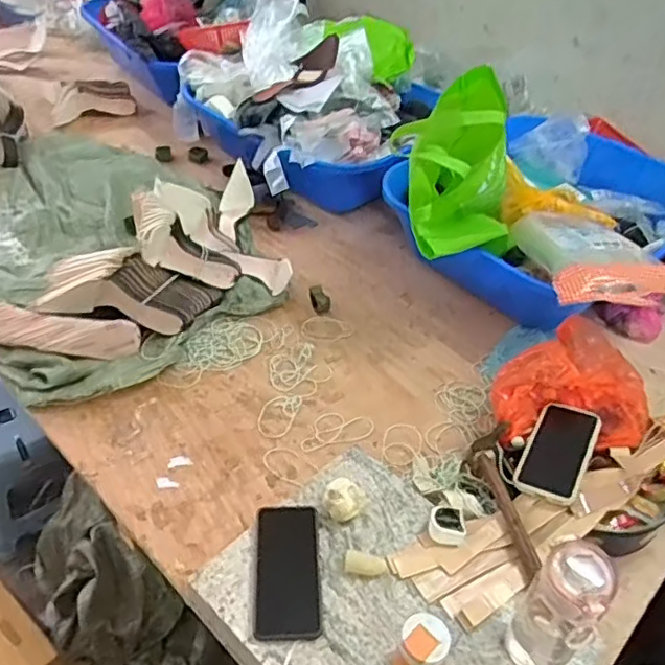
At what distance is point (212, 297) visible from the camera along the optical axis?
1.200 metres

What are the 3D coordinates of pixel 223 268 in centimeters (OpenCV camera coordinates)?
(-20.2, -11.9, 120.2)

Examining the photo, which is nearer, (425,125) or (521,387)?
(521,387)

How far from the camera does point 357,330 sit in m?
1.189

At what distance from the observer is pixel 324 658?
2.356 feet

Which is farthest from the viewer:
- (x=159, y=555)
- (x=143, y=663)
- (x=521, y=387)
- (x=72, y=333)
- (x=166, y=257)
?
(x=143, y=663)

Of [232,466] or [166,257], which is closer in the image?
[232,466]

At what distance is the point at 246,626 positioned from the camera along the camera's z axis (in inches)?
28.88

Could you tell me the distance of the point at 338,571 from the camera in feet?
2.613

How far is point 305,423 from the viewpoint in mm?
1028

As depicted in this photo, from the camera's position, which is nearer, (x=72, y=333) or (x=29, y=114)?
(x=72, y=333)

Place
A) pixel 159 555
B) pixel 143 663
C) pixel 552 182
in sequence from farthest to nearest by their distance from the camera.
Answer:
pixel 552 182 > pixel 143 663 > pixel 159 555

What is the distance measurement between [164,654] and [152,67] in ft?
4.569

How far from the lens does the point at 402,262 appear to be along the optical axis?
4.493 feet

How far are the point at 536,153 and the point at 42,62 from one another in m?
1.498

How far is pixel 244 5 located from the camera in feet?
6.611

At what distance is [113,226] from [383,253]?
0.567 metres

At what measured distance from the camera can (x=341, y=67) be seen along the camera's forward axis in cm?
150.1

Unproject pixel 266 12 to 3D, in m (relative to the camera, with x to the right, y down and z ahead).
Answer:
(-0.155, -0.751, 1.517)

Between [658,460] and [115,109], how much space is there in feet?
5.191

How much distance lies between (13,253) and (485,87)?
0.921 metres

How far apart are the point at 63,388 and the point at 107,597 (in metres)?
0.592

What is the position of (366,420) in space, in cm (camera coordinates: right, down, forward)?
(5.4, 14.1, 104.3)
